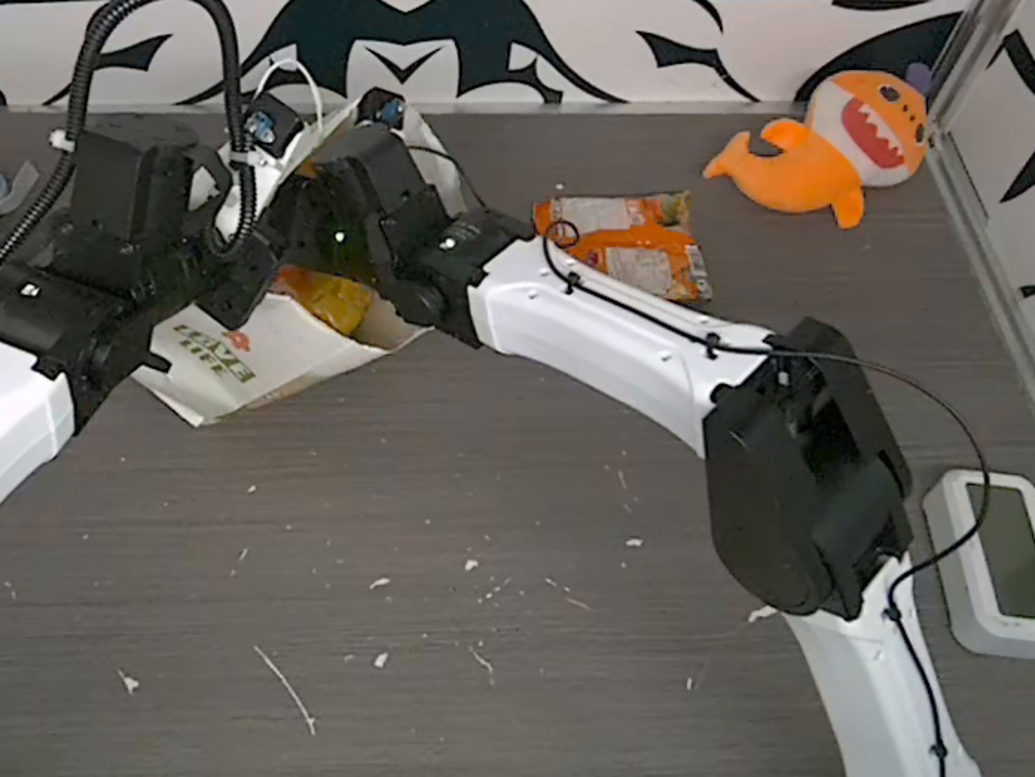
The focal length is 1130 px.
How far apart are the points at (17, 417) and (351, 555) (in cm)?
46.3
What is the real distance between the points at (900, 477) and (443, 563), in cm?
41.5
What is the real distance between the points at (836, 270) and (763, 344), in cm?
59.9
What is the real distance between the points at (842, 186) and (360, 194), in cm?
62.2
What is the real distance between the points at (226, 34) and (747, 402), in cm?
33.6
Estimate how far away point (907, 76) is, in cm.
116.7
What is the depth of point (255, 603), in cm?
89.8
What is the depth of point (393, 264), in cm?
74.2
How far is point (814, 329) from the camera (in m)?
0.582
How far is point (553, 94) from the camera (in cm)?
127.1
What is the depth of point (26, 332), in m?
0.546
